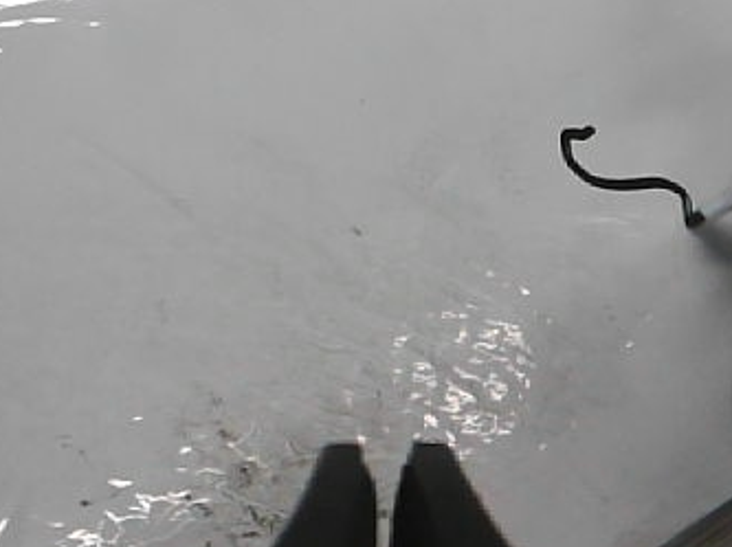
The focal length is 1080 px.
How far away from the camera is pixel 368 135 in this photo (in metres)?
0.323

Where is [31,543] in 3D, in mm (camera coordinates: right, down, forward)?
(-75, 60, 250)

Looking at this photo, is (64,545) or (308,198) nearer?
(64,545)

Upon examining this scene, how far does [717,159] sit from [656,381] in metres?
0.097

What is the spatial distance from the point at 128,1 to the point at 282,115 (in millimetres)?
52

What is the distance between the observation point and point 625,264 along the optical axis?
366 millimetres

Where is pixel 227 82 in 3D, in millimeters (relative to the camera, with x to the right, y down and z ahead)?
(-39, -54, 303)

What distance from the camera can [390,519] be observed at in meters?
0.265

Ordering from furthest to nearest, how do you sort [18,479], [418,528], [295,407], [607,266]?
1. [607,266]
2. [295,407]
3. [18,479]
4. [418,528]

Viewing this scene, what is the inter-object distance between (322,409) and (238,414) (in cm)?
2.4

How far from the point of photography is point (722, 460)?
36.5cm

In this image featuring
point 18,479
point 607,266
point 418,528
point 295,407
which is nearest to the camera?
point 418,528

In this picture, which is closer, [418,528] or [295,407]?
[418,528]

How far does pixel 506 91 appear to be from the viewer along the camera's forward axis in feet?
1.169

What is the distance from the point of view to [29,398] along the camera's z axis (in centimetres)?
25.7

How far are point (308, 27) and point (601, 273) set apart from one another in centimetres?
12.7

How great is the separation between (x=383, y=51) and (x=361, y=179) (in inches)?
1.73

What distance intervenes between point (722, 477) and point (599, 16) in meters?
0.166

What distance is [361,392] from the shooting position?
0.994 feet

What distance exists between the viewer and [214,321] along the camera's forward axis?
0.937ft

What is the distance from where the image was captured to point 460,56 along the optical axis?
34.9 cm

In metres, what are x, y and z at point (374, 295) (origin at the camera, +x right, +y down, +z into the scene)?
(0.003, 0.006, 0.312)
